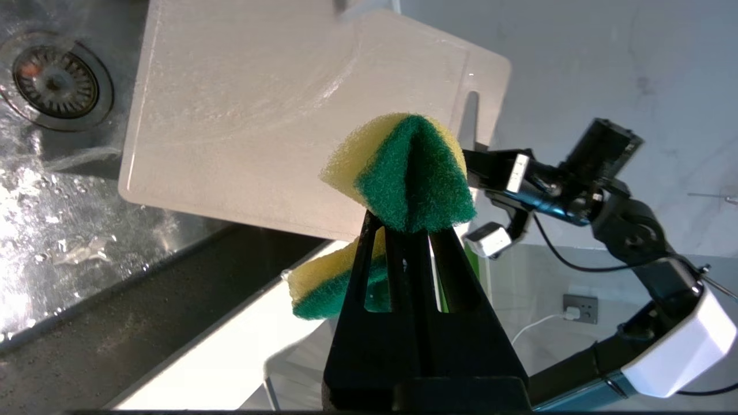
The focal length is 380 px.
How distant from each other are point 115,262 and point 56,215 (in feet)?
0.30

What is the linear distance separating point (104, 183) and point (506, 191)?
0.52m

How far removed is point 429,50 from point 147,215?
45.8cm

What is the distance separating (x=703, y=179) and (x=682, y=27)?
190 mm

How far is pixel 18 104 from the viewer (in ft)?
1.42

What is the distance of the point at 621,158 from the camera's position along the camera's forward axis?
37.8 cm

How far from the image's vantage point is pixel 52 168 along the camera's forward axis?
459 millimetres

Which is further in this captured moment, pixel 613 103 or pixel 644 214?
pixel 613 103

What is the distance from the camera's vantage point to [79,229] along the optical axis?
0.48 meters

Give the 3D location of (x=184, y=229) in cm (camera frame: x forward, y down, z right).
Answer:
(60.2, 2.8, -29.8)

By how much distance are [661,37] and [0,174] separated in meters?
0.80

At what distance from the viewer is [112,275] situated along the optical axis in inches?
20.04

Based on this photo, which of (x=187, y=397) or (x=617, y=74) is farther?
(x=617, y=74)

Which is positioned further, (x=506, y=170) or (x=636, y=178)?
(x=636, y=178)

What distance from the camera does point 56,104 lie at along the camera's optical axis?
0.46 meters

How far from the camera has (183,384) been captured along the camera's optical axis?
36.0cm

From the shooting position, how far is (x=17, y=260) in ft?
1.40

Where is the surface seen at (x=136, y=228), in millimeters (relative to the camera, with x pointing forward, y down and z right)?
(539, 23, -337)

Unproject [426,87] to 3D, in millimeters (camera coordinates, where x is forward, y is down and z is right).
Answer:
(424, -141, 64)

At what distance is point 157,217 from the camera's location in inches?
22.23

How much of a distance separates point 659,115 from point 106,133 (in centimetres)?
74.1
